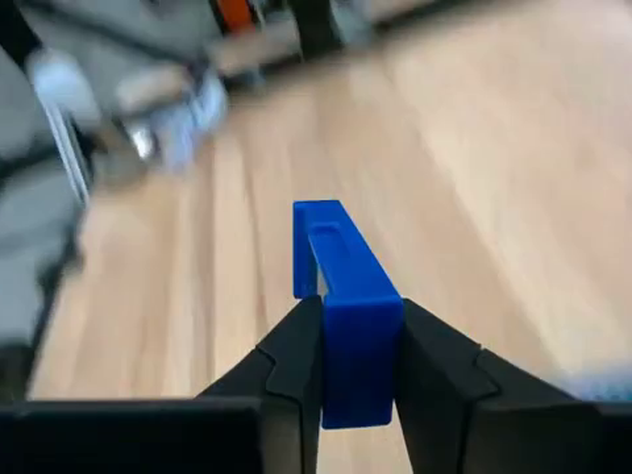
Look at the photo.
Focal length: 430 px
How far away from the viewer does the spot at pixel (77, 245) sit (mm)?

505

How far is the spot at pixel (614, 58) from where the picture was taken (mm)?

439

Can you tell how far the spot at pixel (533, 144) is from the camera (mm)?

396

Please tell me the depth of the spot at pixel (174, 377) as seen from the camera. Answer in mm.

344

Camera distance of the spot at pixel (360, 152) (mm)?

463

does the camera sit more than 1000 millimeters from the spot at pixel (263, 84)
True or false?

False

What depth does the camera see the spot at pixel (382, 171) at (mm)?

432

